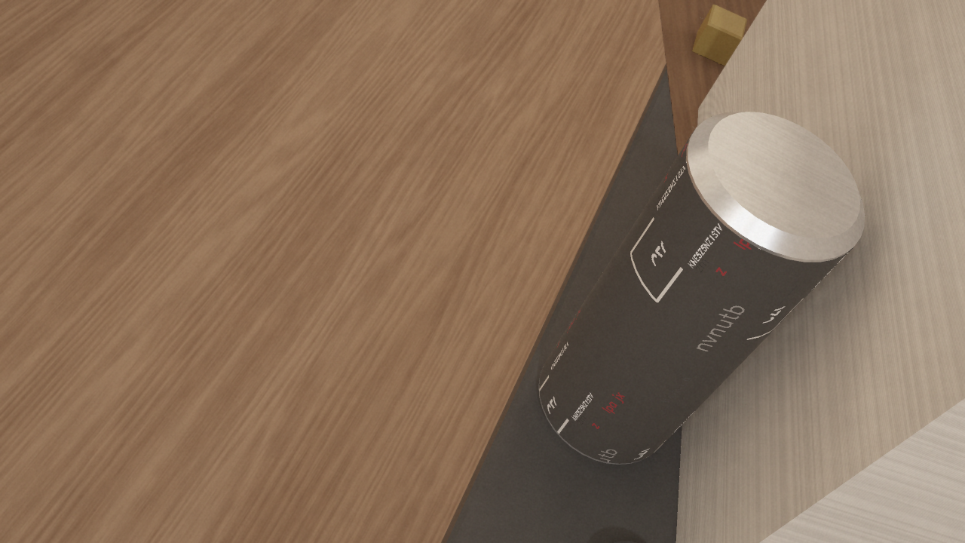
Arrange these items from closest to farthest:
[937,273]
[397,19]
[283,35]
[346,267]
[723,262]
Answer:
[937,273] → [723,262] → [346,267] → [283,35] → [397,19]

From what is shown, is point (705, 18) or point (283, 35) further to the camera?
point (283, 35)

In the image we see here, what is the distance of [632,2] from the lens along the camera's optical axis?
2009 mm

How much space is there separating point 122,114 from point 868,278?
1383 mm

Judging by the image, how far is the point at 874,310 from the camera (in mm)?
247

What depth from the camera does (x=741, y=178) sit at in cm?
24.3

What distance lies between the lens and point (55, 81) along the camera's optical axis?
4.732 ft

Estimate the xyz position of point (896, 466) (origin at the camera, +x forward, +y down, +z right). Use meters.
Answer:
(0.225, 0.047, 0.101)

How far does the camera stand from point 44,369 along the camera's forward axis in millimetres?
1167

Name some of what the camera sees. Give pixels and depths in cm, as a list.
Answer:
- cube (719, 35): 49.1 cm

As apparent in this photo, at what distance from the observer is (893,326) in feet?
0.773

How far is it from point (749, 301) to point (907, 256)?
4.1 centimetres

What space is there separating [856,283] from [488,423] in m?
1.062

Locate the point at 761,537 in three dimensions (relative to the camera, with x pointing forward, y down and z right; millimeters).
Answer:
(268, 77, 81)

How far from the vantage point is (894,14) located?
292 mm

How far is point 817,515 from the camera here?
25.0 cm

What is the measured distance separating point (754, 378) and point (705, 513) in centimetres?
4.8

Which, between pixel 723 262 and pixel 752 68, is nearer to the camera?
pixel 723 262
